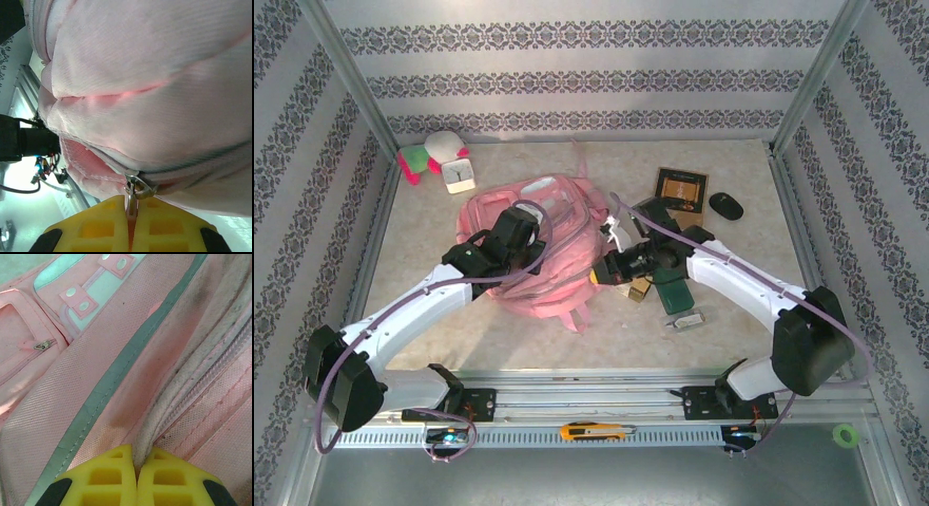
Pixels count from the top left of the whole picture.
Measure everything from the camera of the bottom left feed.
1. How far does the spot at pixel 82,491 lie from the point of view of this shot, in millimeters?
59 millimeters
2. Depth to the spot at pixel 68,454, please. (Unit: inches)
4.2 inches
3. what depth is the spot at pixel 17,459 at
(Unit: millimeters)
122 millimeters
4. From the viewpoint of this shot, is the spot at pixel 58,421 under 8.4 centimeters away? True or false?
False
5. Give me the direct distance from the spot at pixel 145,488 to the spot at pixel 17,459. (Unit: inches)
3.7 inches
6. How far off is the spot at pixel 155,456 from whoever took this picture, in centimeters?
7.9 centimeters
